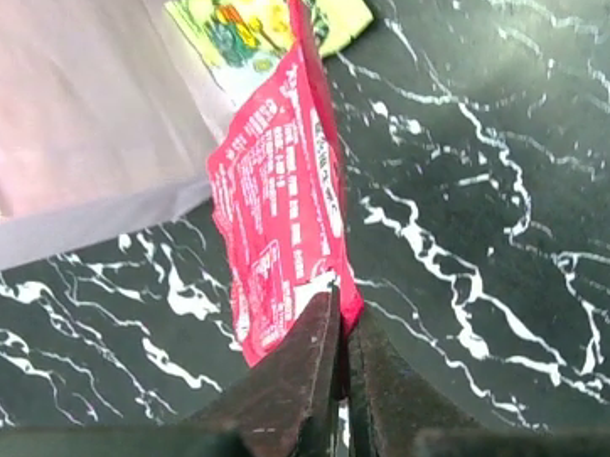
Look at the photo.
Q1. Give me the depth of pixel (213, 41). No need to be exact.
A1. 38 cm

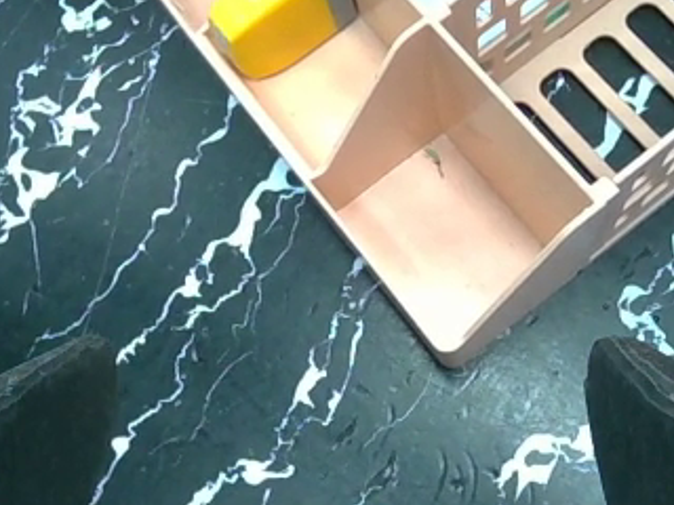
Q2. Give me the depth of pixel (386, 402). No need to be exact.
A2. 32 cm

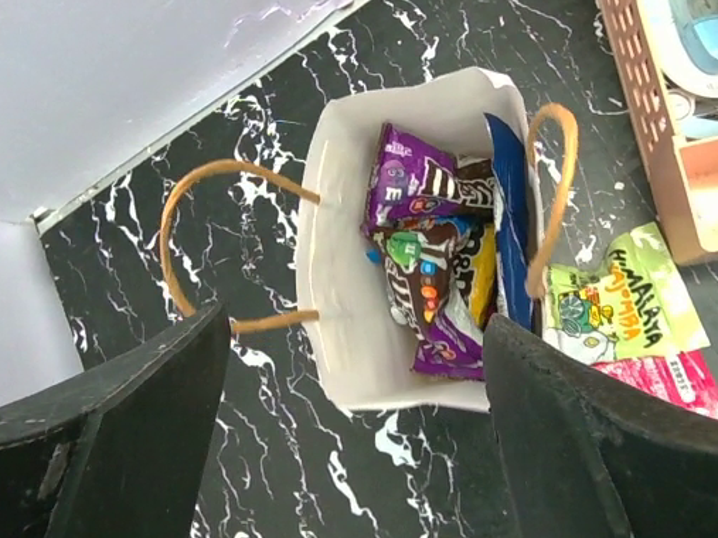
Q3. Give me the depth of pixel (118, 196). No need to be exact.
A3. 56 cm

